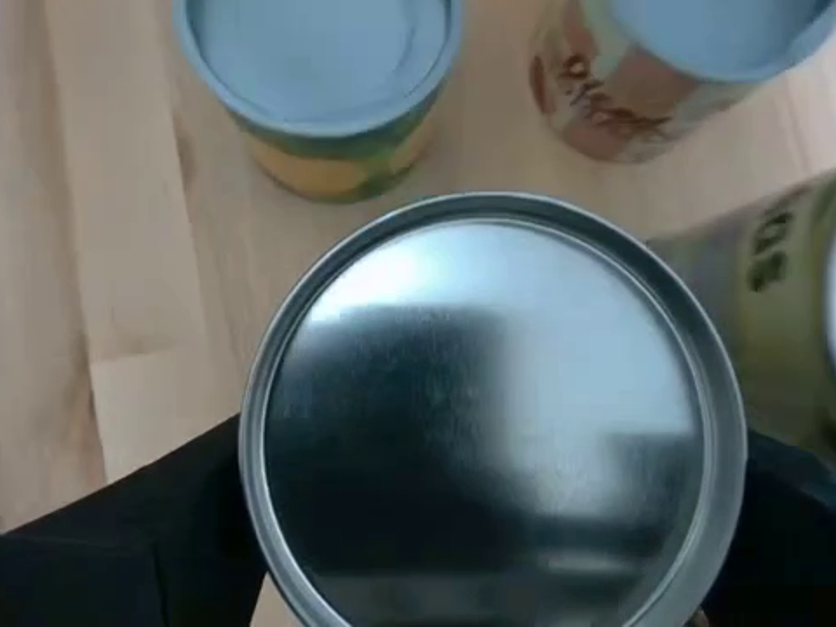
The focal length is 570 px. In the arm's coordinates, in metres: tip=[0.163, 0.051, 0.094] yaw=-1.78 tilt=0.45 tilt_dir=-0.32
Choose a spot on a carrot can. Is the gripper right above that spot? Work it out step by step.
Carrot can: at (495, 410)
Spot straight below the gripper: (473, 413)
Gap right in the image ~ -0.002 m
Gap up in the image ~ 0.004 m
Image right, in the arm's axes = (cos(yaw), sin(yaw)) = (cos(-1.78), sin(-1.78)) = (-0.208, -0.978)
Image up, in the arm's axes = (-sin(yaw), cos(yaw)) = (0.978, -0.208)
Move = gap right * image right + gap up * image up = -0.002 * (-0.208, -0.978) + 0.004 * (0.978, -0.208) = (0.004, 0.001) m
New position = tip + move = (0.163, 0.051) + (0.004, 0.001) = (0.167, 0.052) m
Length of the move = sqrt(0.004**2 + 0.001**2) = 0.004 m
Lined up (within 0.02 m)? 0.004 < 0.02, so yes
